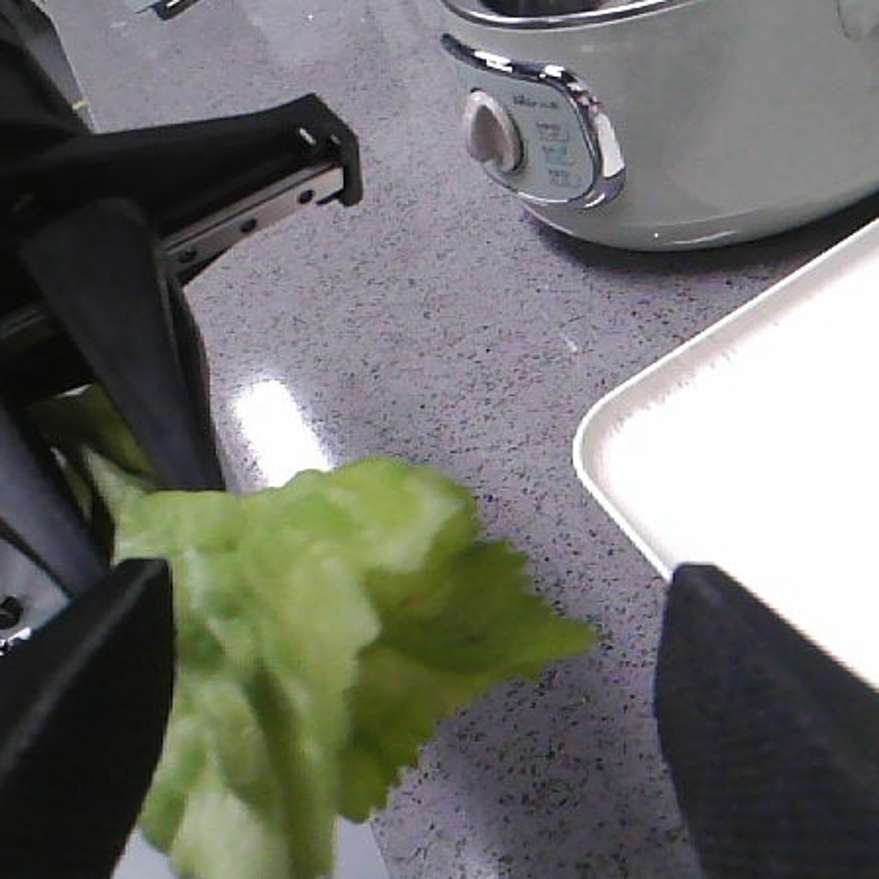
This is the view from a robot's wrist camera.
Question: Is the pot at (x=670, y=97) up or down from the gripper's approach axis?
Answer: It's up.

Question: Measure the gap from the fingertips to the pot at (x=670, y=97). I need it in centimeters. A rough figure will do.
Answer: Something like 31 centimeters.

